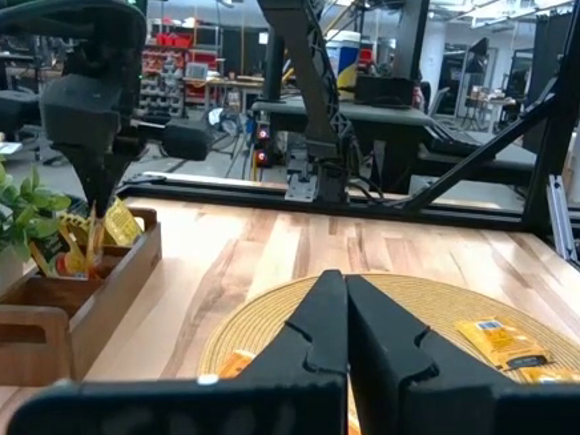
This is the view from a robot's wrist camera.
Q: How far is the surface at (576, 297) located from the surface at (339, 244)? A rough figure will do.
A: Approximately 32 cm.
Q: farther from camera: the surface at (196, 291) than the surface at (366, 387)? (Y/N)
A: Y.
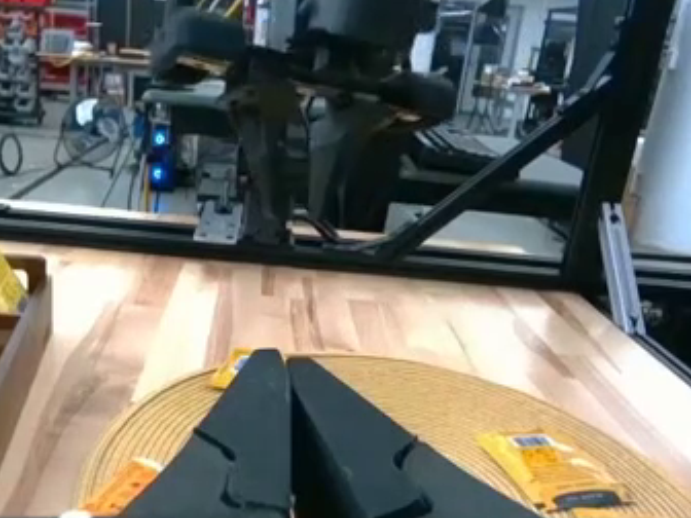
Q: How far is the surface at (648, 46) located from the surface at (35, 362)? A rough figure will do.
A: Approximately 66 cm.
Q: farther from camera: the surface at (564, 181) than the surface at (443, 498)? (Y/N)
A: Y.
